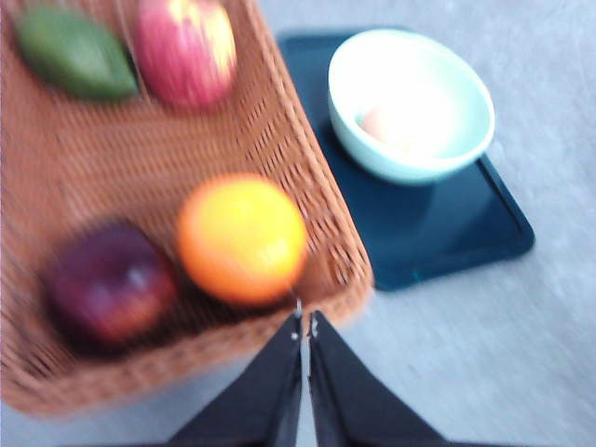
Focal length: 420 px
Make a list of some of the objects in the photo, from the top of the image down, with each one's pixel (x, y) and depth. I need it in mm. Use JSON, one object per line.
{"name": "green avocado", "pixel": [73, 53], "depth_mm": 280}
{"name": "red apple", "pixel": [185, 53], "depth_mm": 284}
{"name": "light green bowl", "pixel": [448, 111], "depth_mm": 386}
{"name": "brown woven basket", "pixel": [68, 166], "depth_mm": 294}
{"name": "dark blue tray", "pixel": [467, 219], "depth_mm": 365}
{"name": "orange fruit", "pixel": [241, 239], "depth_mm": 231}
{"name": "red apple", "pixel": [111, 286], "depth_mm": 207}

